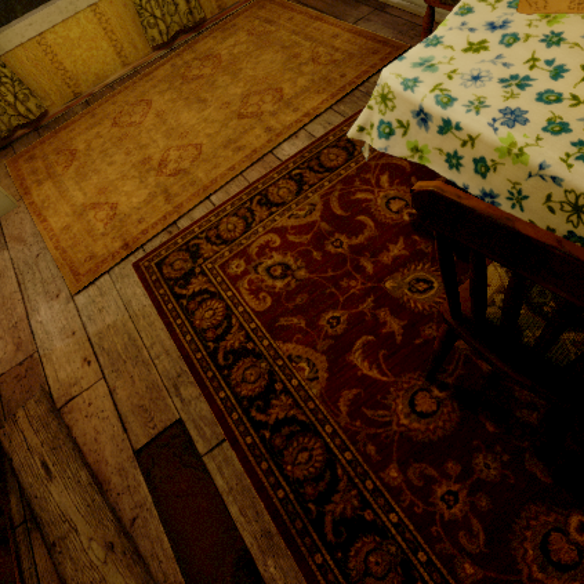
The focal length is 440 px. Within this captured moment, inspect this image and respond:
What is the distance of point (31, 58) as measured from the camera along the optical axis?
9.82 ft

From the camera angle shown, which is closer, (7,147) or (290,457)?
(290,457)

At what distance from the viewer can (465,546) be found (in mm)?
1523

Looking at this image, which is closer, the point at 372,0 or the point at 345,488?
the point at 345,488

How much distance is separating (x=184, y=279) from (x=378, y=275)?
0.98 m

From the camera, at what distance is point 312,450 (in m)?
1.75

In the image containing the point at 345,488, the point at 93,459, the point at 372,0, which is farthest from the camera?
the point at 372,0

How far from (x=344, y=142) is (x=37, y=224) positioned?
2.01 metres

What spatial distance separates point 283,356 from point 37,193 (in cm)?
218

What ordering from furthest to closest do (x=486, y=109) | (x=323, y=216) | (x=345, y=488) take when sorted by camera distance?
(x=323, y=216) → (x=345, y=488) → (x=486, y=109)

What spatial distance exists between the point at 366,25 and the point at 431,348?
250 cm

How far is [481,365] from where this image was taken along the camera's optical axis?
5.81ft

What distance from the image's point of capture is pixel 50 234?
2660 mm

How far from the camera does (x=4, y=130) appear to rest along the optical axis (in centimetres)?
313

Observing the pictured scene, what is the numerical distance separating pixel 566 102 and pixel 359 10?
261 cm

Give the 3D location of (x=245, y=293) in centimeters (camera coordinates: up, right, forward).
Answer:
(0, -23, 215)

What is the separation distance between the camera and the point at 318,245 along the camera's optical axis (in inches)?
86.5

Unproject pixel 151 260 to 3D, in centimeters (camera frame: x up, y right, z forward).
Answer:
(18, -78, 238)

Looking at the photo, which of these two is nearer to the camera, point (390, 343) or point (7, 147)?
point (390, 343)

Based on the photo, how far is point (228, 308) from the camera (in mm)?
2128

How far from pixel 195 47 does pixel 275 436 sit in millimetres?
3147

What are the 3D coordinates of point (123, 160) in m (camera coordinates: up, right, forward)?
(0.90, -1.15, 2.87)

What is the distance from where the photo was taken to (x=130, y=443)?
1.92m
